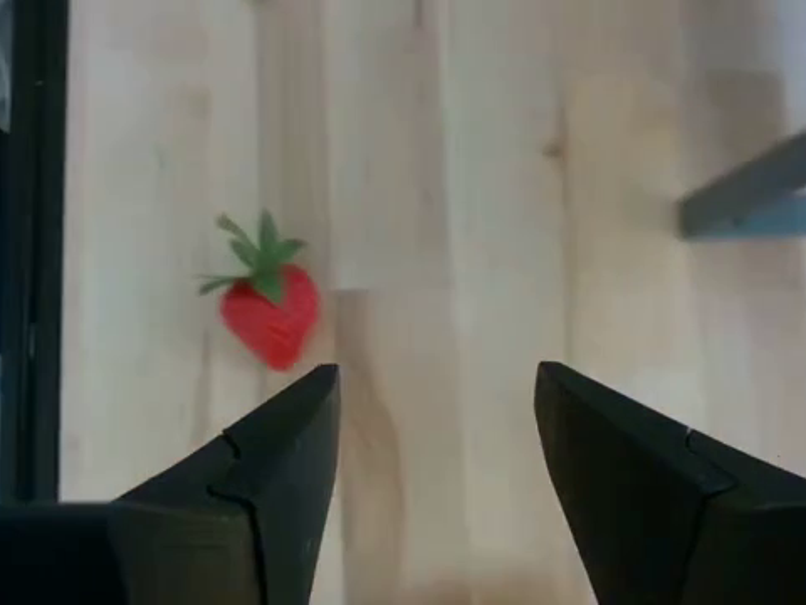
Query: If a person described the black frame rail at (32, 252) as being to the left of the red strawberry at (267, 303) here, did they make an error?
Result: No
Query: Which direction, left or right in the image, do you nudge the black frame rail at (32, 252) to move it farther from the red strawberry at (267, 303)?
Result: Left
